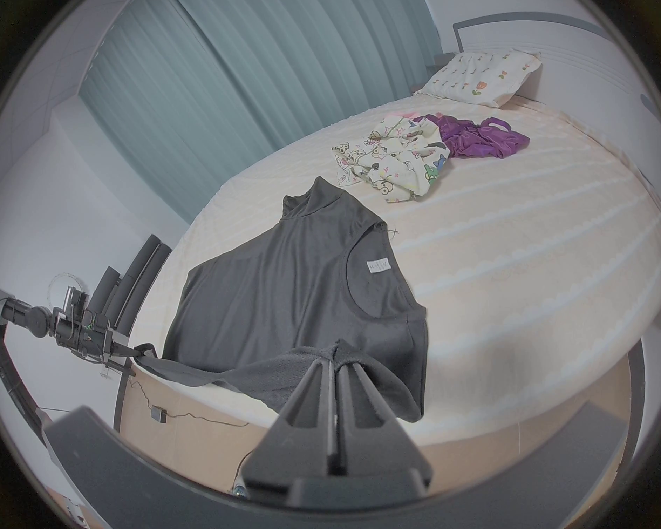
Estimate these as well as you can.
Measured from the camera, the spot at pixel <486, 340> is fourteen centimetres away.
The distance from the camera to the spot at pixel <285, 293> is thirty centimetres.
The spot at pixel <394, 326> has a depth from the camera of twenty centimetres.
Seen from the camera, the spot at pixel <233, 120> lies at a depth of one hundred twenty centimetres.
